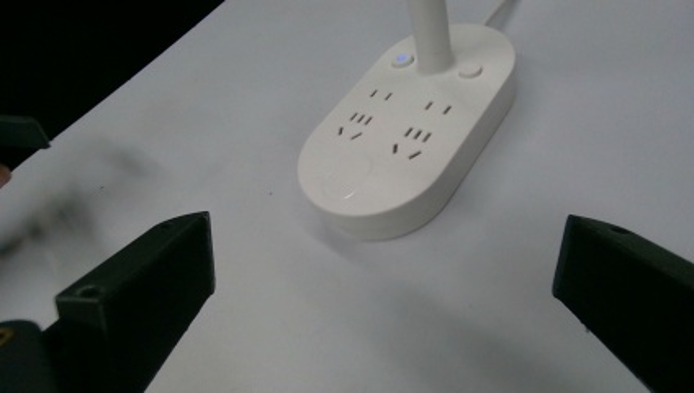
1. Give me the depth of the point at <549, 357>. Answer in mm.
153 mm
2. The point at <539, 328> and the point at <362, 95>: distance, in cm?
17.6 cm
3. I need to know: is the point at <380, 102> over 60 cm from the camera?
no
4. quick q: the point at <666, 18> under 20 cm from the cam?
no
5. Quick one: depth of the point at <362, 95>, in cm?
25.1 cm
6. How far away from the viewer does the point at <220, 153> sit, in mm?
323 mm
